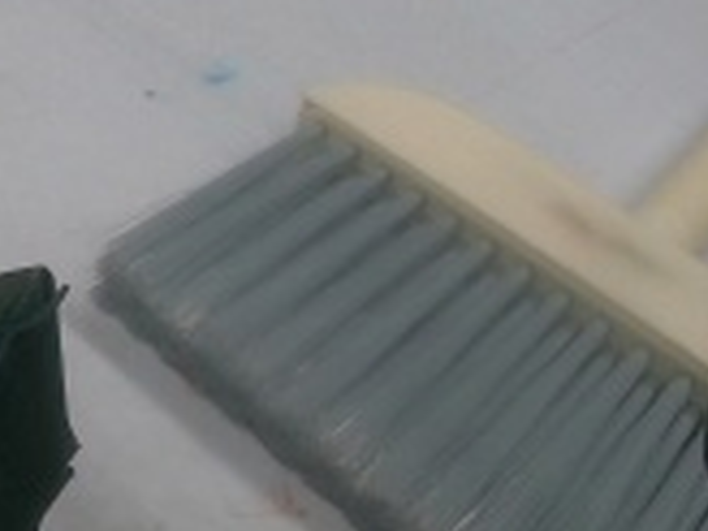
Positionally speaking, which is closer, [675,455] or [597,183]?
[675,455]

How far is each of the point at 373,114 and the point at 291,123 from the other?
36 mm

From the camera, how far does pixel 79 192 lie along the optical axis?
20.6 centimetres

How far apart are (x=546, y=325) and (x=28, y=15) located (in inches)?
6.35

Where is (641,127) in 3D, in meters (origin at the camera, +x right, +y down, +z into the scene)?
(0.089, -0.043, 0.298)

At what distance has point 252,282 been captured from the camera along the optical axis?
18.1 cm

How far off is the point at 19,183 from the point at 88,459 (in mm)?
73

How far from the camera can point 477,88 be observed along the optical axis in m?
0.289

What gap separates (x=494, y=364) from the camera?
0.181 metres

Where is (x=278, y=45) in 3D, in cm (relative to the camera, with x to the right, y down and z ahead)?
(-2.2, -6.4, 27.5)

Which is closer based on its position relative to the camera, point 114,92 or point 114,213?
point 114,213

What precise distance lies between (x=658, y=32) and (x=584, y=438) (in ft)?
0.745

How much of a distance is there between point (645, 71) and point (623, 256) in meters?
0.148

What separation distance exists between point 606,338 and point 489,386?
1.22 inches

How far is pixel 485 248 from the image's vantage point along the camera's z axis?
0.662 feet

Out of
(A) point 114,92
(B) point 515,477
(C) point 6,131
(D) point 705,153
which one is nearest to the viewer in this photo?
(B) point 515,477

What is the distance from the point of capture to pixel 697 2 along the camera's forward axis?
0.389m

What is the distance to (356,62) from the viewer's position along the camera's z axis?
11.05 inches

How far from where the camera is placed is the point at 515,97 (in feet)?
0.954

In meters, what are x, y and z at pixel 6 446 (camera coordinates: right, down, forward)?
(-0.031, 0.016, 0.081)

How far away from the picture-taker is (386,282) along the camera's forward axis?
18.9 centimetres

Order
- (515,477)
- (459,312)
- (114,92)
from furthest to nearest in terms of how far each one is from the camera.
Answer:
(114,92) > (459,312) > (515,477)

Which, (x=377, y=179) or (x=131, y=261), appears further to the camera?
(x=377, y=179)
